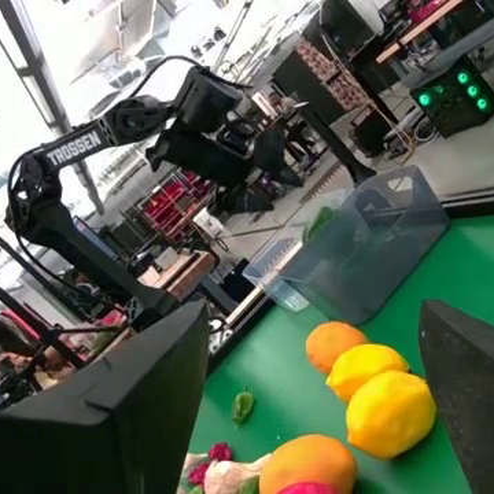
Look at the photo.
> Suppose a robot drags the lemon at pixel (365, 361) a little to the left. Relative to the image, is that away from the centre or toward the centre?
toward the centre
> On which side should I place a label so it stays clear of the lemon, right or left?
left
